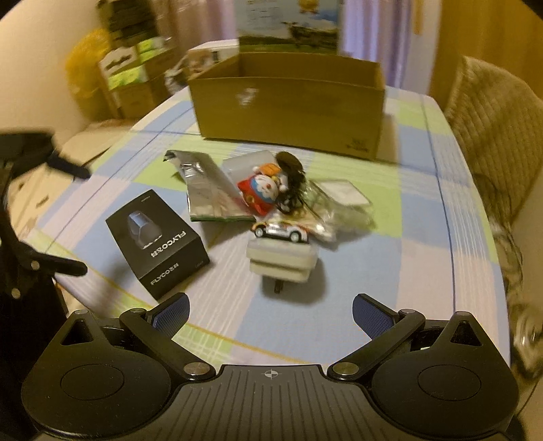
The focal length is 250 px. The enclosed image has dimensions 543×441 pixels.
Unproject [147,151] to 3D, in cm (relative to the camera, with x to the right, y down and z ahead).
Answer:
(-26.1, -17.8, 47.0)

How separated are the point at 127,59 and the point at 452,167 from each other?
6.073 feet

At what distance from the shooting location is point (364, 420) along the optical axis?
3.9 centimetres

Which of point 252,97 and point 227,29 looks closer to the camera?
point 252,97

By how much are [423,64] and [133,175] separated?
101.4 cm

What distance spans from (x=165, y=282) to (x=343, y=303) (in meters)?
0.19

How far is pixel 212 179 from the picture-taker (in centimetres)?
31.6

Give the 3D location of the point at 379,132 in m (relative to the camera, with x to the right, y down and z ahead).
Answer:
(0.170, -0.161, 0.349)

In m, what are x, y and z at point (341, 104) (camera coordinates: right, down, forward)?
(0.105, -0.195, 0.335)

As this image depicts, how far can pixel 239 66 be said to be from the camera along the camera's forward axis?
0.51 meters

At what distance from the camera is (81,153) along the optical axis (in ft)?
3.61

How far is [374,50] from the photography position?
1129mm

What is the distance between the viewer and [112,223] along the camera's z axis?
276 millimetres

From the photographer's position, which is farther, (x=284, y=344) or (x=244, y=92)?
(x=244, y=92)

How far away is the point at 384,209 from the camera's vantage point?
324 millimetres

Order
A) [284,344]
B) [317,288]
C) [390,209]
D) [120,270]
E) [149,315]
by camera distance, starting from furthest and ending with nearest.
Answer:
[390,209], [120,270], [317,288], [284,344], [149,315]

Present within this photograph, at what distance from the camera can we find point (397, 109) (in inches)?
20.83

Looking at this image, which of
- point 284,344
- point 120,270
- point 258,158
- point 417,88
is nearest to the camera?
point 284,344

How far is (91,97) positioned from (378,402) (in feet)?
6.35

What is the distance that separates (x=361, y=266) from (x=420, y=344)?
0.20m

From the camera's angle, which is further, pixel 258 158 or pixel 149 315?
pixel 258 158

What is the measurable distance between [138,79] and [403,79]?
4.935 ft

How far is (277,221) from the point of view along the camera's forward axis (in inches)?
11.79
